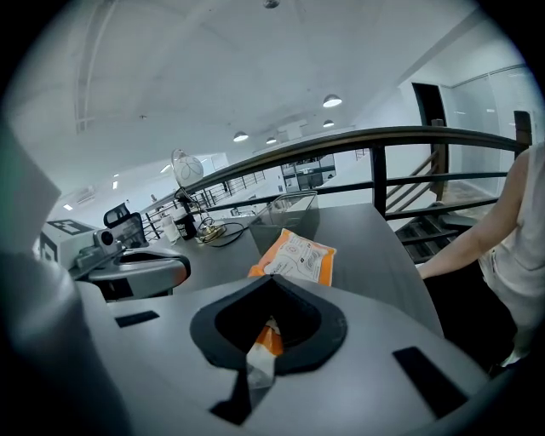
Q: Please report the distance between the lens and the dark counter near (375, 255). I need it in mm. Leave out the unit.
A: 203
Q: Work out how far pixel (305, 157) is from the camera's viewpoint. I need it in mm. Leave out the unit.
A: 487
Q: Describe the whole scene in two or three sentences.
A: A wide-angle view looks across a grey table in a bright indoor space with white walls and ceiling lights. On the table are an orange and white packet, a clear container, some cables and other equipment. A dark railing runs behind it, and a person in a light top is partly visible on the right.
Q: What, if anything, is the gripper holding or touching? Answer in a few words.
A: Possibly an orange and white packet
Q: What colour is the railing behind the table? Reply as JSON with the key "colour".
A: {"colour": "black"}
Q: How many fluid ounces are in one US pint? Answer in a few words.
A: 16 US fluid ounces
